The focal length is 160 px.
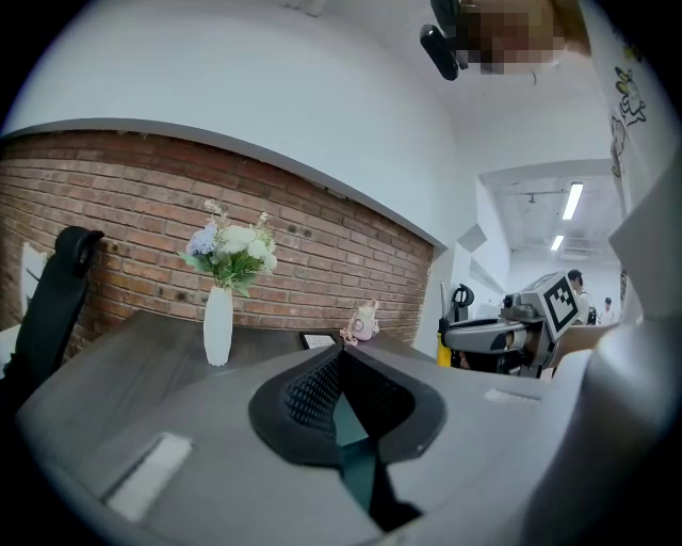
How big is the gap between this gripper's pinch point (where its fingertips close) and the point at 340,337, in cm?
64.9

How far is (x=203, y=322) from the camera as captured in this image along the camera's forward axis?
49.2 centimetres

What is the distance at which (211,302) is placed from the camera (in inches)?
12.43

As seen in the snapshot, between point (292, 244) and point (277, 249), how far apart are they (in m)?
0.07

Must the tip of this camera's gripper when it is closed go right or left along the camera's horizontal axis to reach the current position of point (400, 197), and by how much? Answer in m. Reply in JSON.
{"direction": "right", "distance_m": 0.293}

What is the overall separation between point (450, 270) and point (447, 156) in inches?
38.46

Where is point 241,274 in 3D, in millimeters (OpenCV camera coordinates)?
(-234, 14, 335)

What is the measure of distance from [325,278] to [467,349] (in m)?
0.65

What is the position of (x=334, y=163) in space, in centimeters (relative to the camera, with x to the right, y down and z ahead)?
(-3.6, -42.2, 58.3)

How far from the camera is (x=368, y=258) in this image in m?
0.89

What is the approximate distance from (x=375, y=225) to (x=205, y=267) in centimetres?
81.1

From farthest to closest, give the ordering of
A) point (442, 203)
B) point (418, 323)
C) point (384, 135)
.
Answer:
point (418, 323) > point (442, 203) > point (384, 135)

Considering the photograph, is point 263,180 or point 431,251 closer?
point 263,180

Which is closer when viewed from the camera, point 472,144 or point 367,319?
point 367,319

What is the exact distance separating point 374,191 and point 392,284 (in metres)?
0.58

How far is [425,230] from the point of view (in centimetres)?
93.6

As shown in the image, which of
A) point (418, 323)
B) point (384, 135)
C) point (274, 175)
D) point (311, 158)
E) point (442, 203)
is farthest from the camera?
point (418, 323)

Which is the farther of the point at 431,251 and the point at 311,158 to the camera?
the point at 431,251

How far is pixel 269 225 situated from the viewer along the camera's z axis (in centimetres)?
60.7

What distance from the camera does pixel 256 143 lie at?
0.43m

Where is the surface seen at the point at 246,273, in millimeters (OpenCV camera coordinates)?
(-225, 12, 344)

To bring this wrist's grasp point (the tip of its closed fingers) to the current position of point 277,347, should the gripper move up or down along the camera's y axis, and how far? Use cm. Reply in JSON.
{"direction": "down", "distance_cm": 22.5}

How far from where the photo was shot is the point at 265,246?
0.32 m

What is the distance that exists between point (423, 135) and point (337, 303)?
1.28m

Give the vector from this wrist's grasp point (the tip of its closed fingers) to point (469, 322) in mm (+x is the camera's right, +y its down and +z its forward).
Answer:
(190, 31, 98)

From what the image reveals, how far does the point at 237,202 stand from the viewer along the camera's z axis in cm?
53.2

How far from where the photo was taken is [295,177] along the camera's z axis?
638 mm
